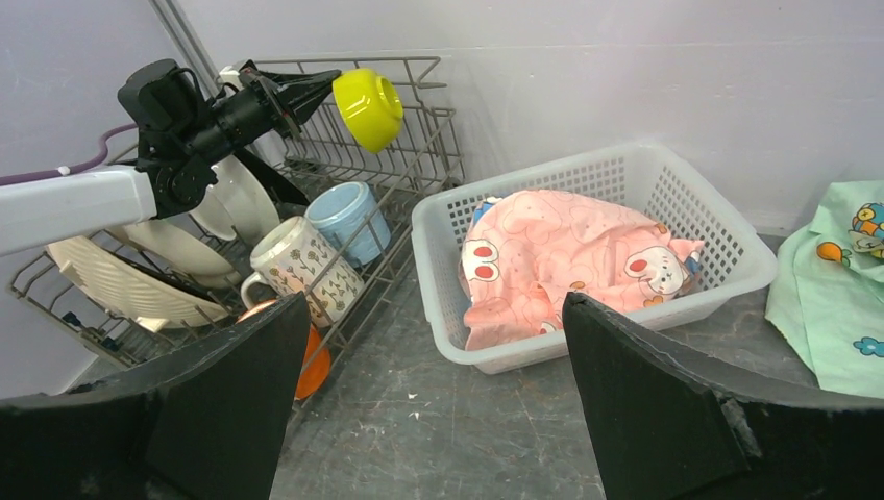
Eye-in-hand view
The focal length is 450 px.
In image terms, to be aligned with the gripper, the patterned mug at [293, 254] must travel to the right.
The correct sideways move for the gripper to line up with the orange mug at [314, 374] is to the left.
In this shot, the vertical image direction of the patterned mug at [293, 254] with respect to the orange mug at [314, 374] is up.
